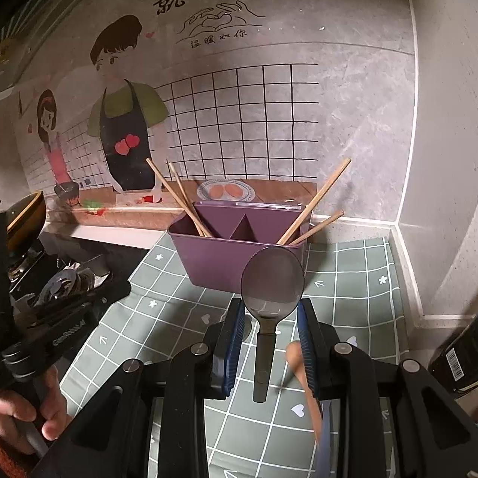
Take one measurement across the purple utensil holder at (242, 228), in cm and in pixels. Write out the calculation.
Real size ≈ 13.5 cm
Edge pixels: (228, 291), (236, 202)
Size in the image = √((236 - 228)² + (291 - 202)²) = 89 px
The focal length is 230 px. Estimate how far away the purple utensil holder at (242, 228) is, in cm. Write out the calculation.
Depth = focal length · real size / size in the image = 230 · 13.5 / 89 = 34.9 cm
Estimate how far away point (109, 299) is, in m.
0.161
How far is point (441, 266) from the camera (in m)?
0.194
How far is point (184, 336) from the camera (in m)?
0.282
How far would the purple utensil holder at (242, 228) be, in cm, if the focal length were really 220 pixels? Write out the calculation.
Depth = focal length · real size / size in the image = 220 · 13.5 / 89 = 33.4 cm
